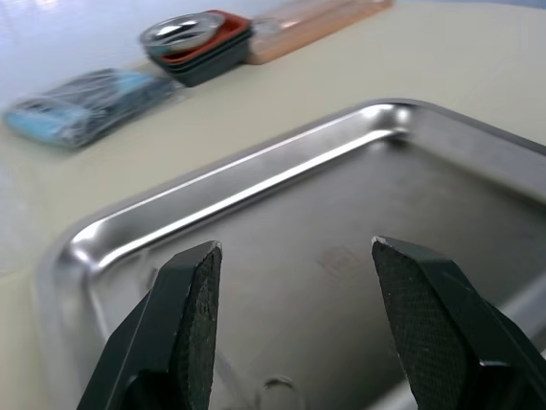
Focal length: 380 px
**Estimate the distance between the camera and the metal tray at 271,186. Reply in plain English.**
Approximately 27.3 centimeters.

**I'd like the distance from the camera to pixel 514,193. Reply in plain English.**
It's about 24.5 centimeters away.

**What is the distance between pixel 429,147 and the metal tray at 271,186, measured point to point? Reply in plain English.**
Roughly 12.9 centimeters in a straight line.

